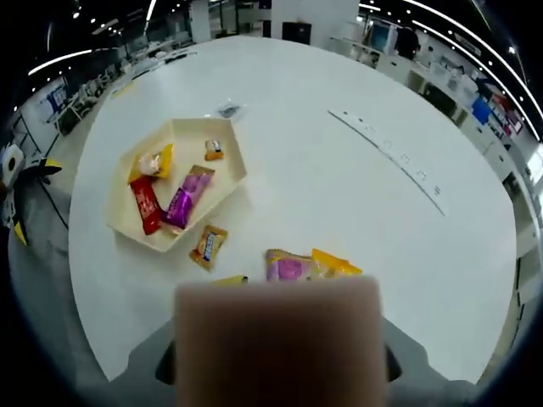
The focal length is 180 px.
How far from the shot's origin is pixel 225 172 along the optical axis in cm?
21.4

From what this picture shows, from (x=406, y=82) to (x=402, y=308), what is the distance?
2.242 m

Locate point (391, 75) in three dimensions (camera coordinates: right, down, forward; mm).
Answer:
(1274, -1371, 1308)

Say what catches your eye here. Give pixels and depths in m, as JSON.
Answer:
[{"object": "tray", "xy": [227, 180], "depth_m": 0.208}]

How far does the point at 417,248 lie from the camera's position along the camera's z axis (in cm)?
17.1

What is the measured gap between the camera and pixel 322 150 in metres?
0.249

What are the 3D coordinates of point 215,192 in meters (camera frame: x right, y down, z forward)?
(-0.070, -0.010, 0.199)

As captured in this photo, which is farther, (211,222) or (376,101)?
(376,101)

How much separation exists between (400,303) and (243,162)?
0.236 m

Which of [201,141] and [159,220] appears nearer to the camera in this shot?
[159,220]

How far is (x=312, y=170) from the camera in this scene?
22.8 centimetres

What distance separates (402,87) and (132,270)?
37.55 inches

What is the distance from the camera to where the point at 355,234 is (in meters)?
0.183

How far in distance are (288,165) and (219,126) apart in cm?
11.7

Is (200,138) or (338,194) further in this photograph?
(200,138)

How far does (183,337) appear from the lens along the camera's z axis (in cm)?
4.5

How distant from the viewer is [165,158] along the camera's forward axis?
19.1 centimetres

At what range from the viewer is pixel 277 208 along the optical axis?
197mm
